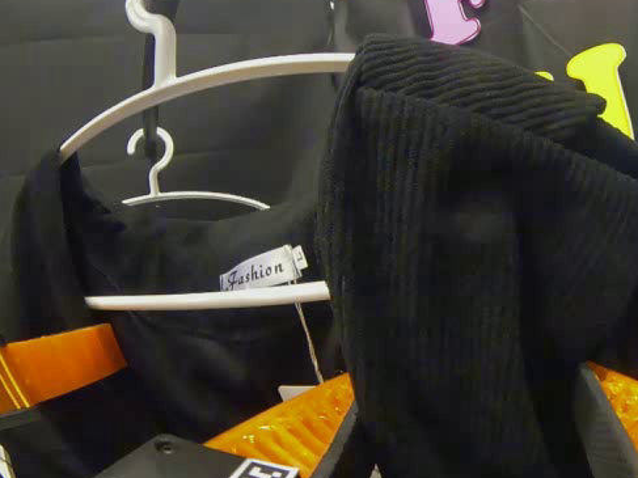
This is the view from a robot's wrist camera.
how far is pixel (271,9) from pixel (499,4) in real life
0.81 meters
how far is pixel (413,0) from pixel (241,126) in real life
0.67 meters
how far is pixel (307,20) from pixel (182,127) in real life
0.57 meters
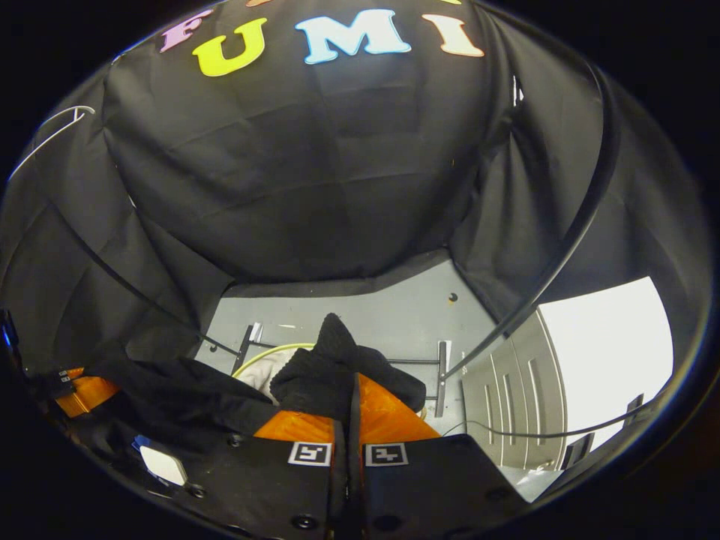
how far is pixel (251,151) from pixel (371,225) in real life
0.54 meters
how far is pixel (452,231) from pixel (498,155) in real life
0.47 meters
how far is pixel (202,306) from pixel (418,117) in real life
1.28 meters
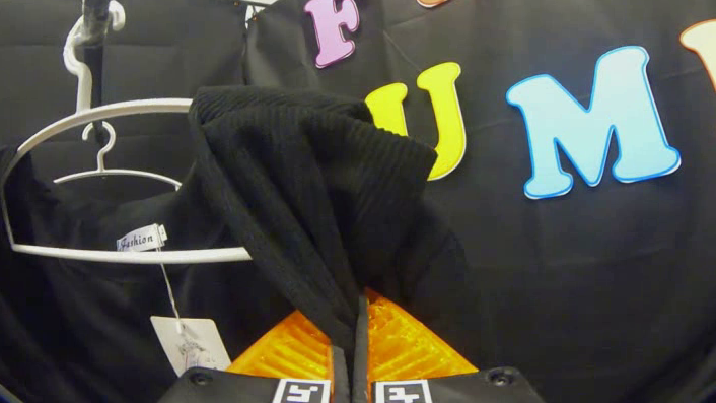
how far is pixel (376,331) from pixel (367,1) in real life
1.07 meters
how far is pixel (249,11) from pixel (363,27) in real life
0.71 meters
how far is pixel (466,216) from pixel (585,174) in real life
0.29 meters
